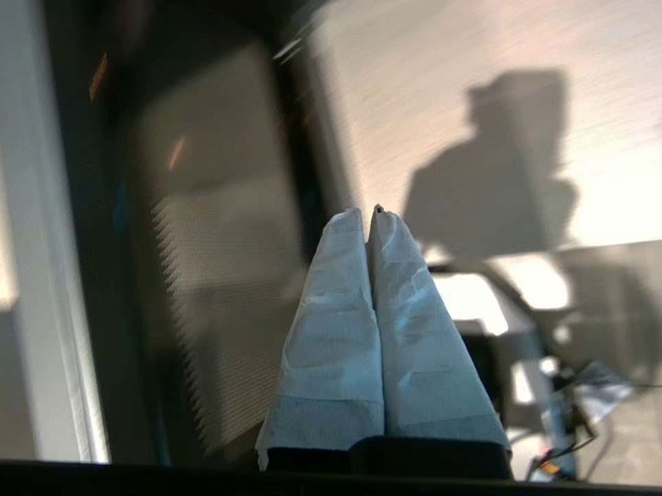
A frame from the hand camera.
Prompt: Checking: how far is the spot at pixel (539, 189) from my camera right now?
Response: 34.0 cm

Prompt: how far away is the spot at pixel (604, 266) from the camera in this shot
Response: 98.1 cm

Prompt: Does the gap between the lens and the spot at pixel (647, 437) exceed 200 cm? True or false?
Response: false

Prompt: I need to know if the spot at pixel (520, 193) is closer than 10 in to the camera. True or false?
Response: false

